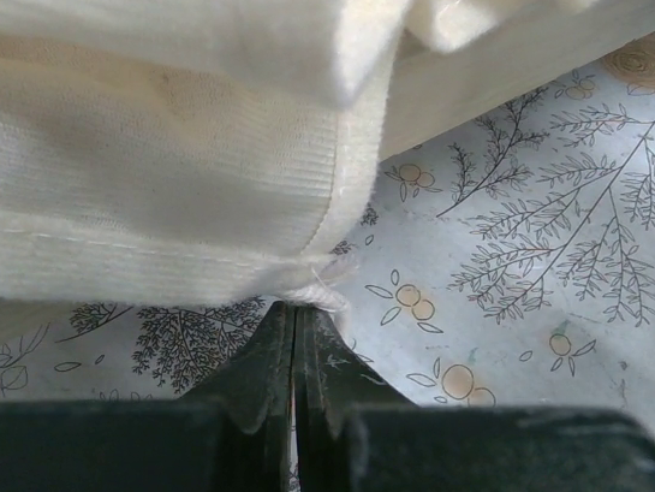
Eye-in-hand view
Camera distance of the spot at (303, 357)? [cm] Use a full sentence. From the lens, the spot at (303, 357) is about 9.8 cm away.
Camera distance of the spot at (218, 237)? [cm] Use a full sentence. From the lens, the spot at (218, 237) is about 8.7 cm away.
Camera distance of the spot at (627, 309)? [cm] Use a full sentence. From the lens, the spot at (627, 309) is about 20.4 cm away.
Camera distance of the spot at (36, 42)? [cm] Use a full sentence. From the lens, the spot at (36, 42) is about 6.8 cm away.
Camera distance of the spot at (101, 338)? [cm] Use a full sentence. From the lens, the spot at (101, 338) is about 18.5 cm away.
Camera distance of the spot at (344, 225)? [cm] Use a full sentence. From the lens, the spot at (344, 225) is about 9.5 cm away.
